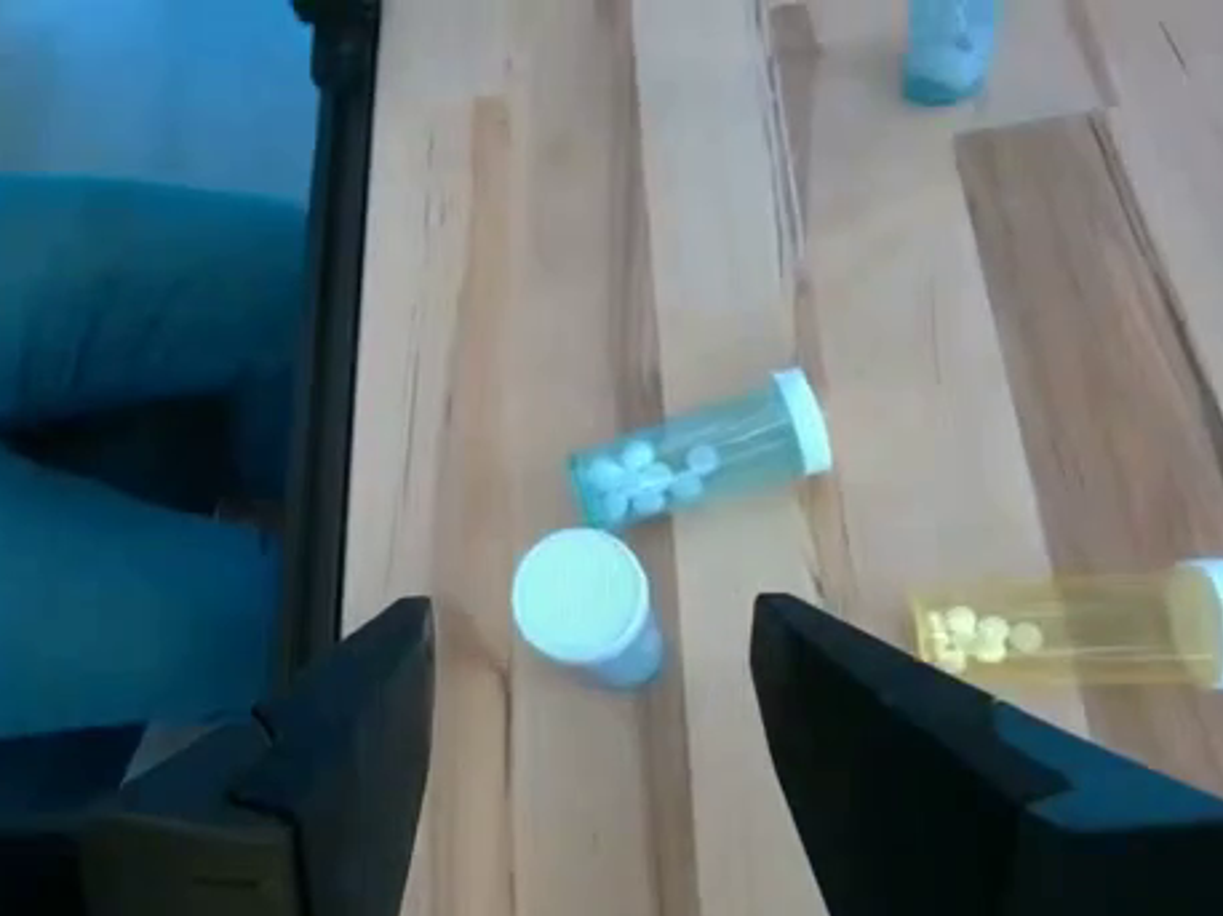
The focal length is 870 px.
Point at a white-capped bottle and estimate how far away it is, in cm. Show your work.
Pixel: (586, 602)
Edge pixels: (514, 608), (652, 608)
Apparent span = 652 - 514 = 138 px
Physical span ≈ 2.7 cm
Distance = focal length * physical span / apparent span = 870 * 2.7 / 138 = 17.0 cm
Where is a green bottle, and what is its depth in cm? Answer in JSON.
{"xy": [700, 455], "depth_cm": 22.1}
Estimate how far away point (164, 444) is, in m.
0.704
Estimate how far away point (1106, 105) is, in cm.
23.8
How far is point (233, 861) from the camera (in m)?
0.049
